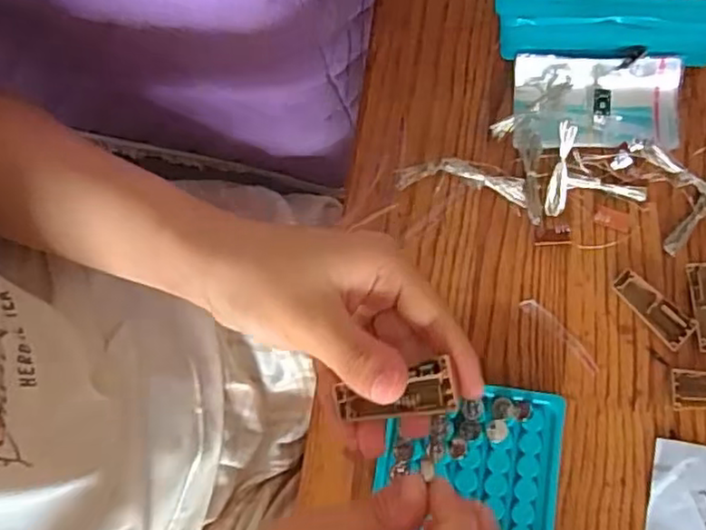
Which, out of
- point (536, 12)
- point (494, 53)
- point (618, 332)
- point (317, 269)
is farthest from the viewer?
point (494, 53)

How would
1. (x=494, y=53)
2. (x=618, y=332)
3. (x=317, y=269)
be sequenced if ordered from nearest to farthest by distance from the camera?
(x=317, y=269), (x=618, y=332), (x=494, y=53)

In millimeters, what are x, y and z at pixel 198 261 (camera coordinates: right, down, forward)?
(-59, -3, 276)

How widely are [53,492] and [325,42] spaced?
27.1 centimetres

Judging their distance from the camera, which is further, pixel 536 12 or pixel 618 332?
pixel 618 332

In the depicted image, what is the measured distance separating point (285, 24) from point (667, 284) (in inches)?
10.27

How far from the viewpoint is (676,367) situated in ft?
1.140

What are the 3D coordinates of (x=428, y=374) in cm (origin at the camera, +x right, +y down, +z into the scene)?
(3.1, 4.2, 25.8)

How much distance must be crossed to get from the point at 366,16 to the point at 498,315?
0.790 ft

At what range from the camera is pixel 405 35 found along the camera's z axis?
0.420m

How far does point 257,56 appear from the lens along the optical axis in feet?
1.236

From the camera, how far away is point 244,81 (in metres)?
0.403

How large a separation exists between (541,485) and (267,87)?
0.908ft

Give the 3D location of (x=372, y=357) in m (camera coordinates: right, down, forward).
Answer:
(0.009, 0.034, 0.256)

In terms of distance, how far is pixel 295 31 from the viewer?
365mm

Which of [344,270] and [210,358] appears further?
[210,358]

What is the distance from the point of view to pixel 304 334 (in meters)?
0.264

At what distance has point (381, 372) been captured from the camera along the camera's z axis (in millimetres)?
253

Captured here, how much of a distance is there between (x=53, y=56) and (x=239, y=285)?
0.768ft

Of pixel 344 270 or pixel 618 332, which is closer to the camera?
pixel 344 270

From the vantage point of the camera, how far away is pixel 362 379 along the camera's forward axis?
0.257 m

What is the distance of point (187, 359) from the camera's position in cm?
40.1

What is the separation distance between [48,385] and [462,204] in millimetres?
229
